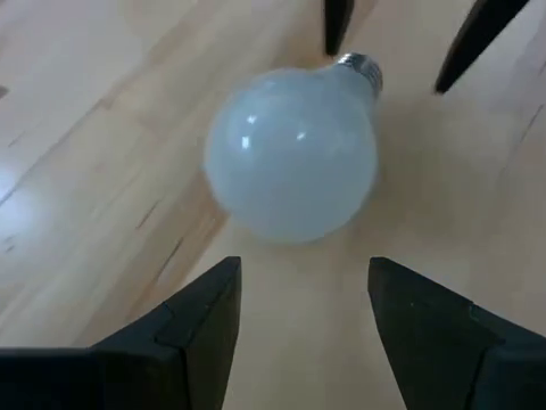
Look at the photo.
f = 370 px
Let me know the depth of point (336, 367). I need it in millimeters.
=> That's 125 millimeters.
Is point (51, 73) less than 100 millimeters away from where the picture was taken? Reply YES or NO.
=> NO
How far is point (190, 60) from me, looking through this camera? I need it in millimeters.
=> The depth is 195 millimeters.
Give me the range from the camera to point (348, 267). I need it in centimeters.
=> Around 14.1 centimeters.
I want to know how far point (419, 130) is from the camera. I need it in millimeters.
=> 172 millimeters, roughly.
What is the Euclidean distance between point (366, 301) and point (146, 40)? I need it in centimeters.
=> Best guess: 17.7 centimeters.
